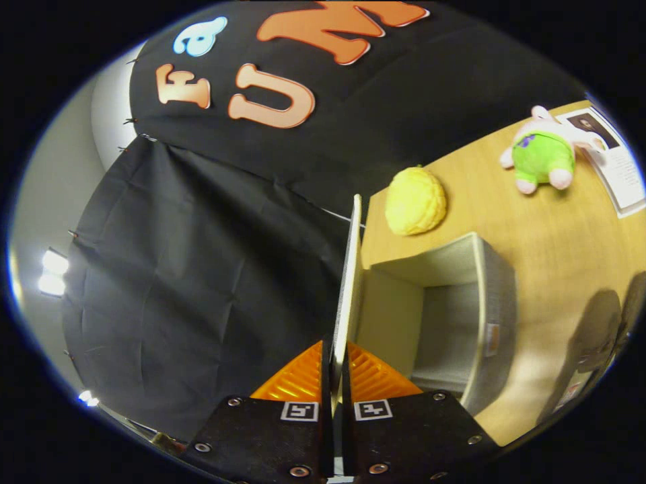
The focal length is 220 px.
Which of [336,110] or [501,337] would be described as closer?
[501,337]

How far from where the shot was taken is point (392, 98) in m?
0.471

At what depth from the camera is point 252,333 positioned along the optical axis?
2.673 feet

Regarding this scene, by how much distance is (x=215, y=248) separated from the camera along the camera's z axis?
0.875 m

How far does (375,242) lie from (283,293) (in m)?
0.473

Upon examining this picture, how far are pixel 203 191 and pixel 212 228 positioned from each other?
23.0cm

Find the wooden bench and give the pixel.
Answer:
(568,236)

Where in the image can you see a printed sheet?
[619, 165]

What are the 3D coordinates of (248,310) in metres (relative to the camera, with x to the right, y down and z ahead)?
(-0.312, 0.322, 0.841)

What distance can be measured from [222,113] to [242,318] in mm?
963

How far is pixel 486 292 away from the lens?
160 millimetres

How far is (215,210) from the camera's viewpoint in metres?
0.919

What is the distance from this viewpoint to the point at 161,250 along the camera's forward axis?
0.799 m

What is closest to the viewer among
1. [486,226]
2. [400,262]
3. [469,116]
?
[400,262]

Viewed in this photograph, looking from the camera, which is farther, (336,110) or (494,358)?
(336,110)

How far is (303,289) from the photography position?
939mm

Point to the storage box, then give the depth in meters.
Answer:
(488, 296), 0.160 meters

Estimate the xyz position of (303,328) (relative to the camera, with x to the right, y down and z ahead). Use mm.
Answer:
(-89, 426, 882)

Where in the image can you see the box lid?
(348,288)

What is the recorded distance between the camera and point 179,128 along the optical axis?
0.765 metres

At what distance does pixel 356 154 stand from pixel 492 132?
1.626 ft

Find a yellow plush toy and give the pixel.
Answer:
[415,201]
